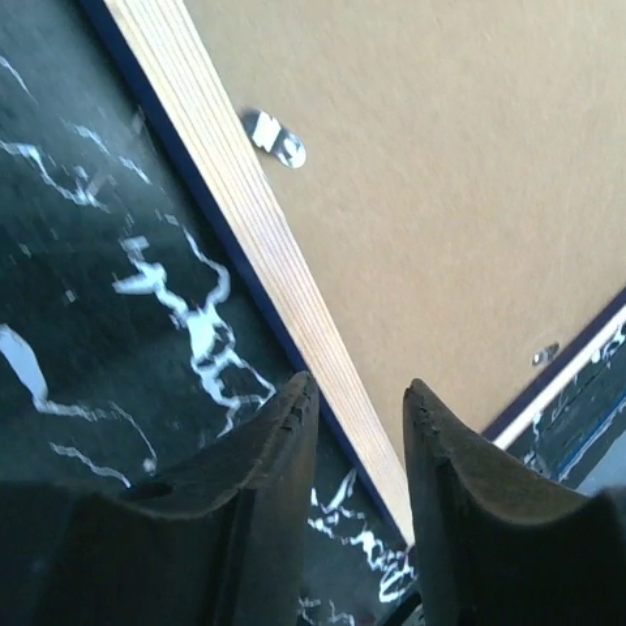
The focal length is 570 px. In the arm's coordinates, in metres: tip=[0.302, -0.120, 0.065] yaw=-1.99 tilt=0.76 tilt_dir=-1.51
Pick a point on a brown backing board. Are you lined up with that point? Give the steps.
Brown backing board: at (524, 131)
Going straight down, the gripper lands at: (287, 332)
Offset right in the picture ≈ 0.116 m
Offset up in the picture ≈ 0.041 m
Picture right, in the arm's axes = (cos(yaw), sin(yaw)) = (cos(-1.99), sin(-1.99)) = (-0.407, -0.913)
Picture up, in the arm's axes = (-sin(yaw), cos(yaw)) = (0.913, -0.407)
Move = offset right × picture right + offset up × picture up = 0.116 × (-0.407, -0.913) + 0.041 × (0.913, -0.407) = (-0.010, -0.123) m
New position = tip + move = (0.302, -0.120) + (-0.010, -0.123) = (0.292, -0.243) m
Distance to move = √((-0.010)² + (-0.123)²) = 0.123 m
Lined up (within 0.02 m)? 0.123 ≥ 0.02, so no
